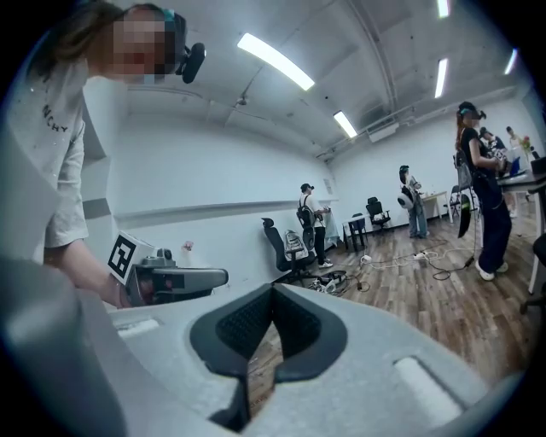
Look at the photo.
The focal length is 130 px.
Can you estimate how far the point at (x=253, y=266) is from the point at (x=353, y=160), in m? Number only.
4.93
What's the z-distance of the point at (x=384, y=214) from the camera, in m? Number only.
3.48
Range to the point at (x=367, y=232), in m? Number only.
4.07
